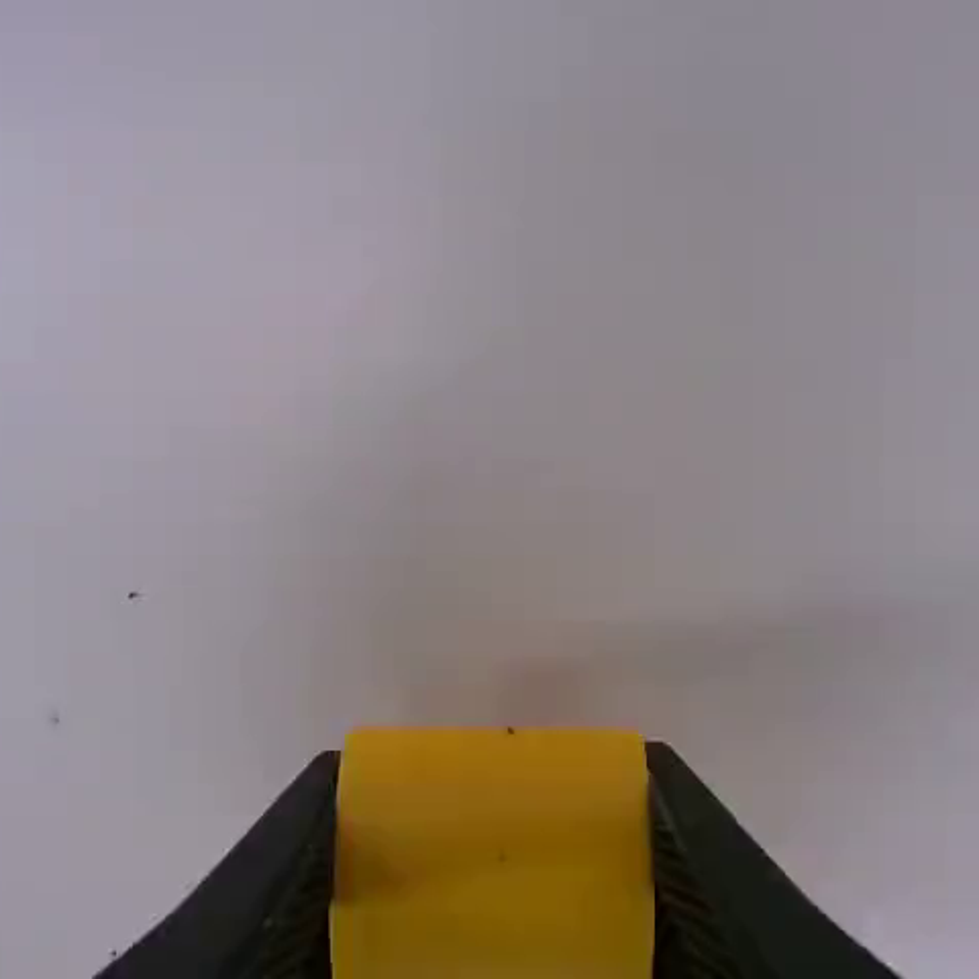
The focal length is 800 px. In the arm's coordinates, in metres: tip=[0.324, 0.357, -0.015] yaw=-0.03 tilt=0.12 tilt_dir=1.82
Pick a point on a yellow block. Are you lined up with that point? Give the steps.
Yellow block: at (494, 880)
Spot straight below the gripper: (499, 792)
Gap right in the image ≈ 0.000 m
Gap up in the image ≈ 0.005 m (measured in the arm's xy plane; from this camera angle, the point appears below the landing spot)
Image right, in the arm's axes = (cos(yaw), sin(yaw)) = (cos(-0.03), sin(-0.03)) = (1.000, -0.030)
Image up, in the arm's axes = (-sin(yaw), cos(yaw)) = (0.030, 1.000)
Move = gap right × image right + gap up × image up = 0.000 × (1.000, -0.030) + 0.005 × (0.030, 1.000) = (0.000, 0.005) m
New position = tip + move = (0.324, 0.357) + (0.000, 0.005) = (0.324, 0.362) m
Distance to move = √(0.000² + 0.005²) = 0.005 m
Lined up (within 0.02 m)? 0.005 < 0.02, so yes
